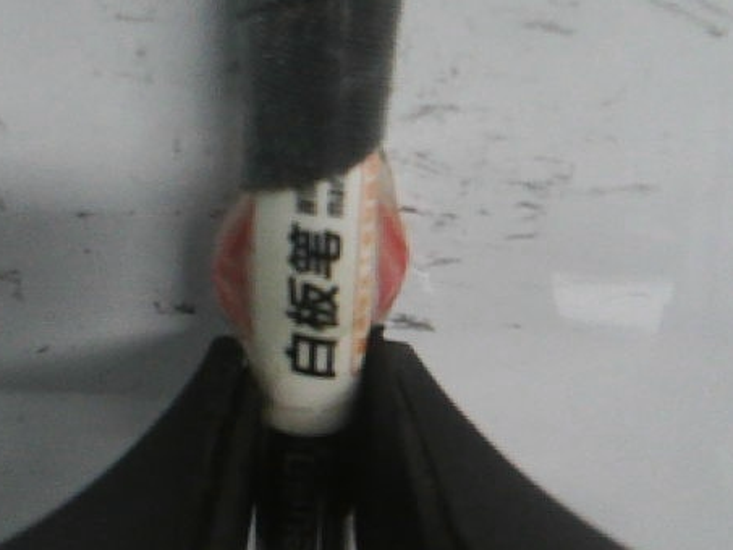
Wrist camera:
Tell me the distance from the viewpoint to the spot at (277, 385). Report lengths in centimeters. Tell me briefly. In camera coordinates, the spot at (277, 385) has a depth of 10.8 centimeters.
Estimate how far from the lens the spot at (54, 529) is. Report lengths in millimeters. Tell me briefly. The spot at (54, 529) sits 70 millimeters from the camera.
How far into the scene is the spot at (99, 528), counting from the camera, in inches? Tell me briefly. Looking through the camera, the spot at (99, 528) is about 2.8 inches away.
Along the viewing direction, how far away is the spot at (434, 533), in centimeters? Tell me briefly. The depth of the spot at (434, 533) is 7.6 centimeters.
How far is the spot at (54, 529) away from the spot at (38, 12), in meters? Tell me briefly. The real-world distance between the spot at (54, 529) and the spot at (38, 12) is approximately 0.069 meters.
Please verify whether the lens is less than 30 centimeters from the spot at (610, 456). Yes
